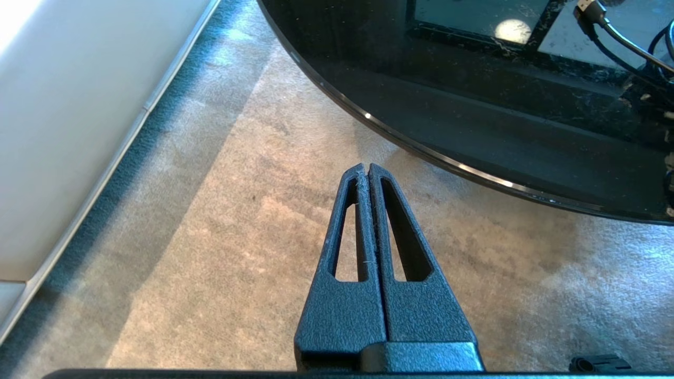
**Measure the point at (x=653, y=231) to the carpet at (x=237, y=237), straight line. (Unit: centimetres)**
About 85.6 centimetres.

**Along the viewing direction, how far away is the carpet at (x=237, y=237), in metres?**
About 0.742 metres.

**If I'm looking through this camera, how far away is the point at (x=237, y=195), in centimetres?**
About 77.8 centimetres.

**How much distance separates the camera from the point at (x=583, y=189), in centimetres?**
About 26.1 centimetres.

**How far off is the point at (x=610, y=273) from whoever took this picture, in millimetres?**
About 640 millimetres.

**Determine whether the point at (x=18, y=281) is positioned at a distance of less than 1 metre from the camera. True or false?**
True.

